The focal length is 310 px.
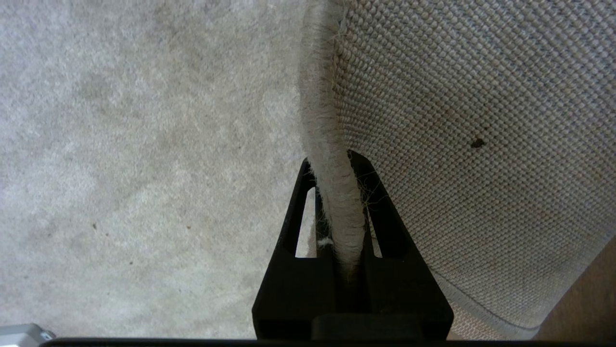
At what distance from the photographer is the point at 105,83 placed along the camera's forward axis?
0.239m

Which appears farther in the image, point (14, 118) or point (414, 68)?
point (14, 118)

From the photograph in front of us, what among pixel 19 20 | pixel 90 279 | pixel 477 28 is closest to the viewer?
pixel 477 28

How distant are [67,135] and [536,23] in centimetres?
33.1

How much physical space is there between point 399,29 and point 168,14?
0.166m

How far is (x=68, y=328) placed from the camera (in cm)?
40.7

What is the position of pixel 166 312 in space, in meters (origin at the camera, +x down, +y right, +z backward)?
(0.165, -0.175, -0.382)

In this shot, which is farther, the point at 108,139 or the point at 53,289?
the point at 53,289

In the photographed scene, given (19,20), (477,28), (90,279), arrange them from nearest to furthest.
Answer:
(477,28)
(19,20)
(90,279)

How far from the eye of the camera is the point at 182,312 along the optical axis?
381mm

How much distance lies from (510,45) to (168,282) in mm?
381

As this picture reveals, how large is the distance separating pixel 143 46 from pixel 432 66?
0.201 m

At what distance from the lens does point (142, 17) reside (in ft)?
0.706

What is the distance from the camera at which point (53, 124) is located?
25.7 centimetres

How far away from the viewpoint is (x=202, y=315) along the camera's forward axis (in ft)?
1.258

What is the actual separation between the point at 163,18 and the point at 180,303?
311mm

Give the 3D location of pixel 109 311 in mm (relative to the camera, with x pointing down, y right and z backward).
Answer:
(166, -249, -384)

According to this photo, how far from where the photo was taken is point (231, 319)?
1.265 ft

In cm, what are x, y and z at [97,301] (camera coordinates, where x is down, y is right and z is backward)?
(15.1, -25.7, -37.5)

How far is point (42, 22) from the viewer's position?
215 mm

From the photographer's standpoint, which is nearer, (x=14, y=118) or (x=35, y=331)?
(x=14, y=118)

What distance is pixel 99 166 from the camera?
0.283 m

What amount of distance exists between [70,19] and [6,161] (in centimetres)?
15.3
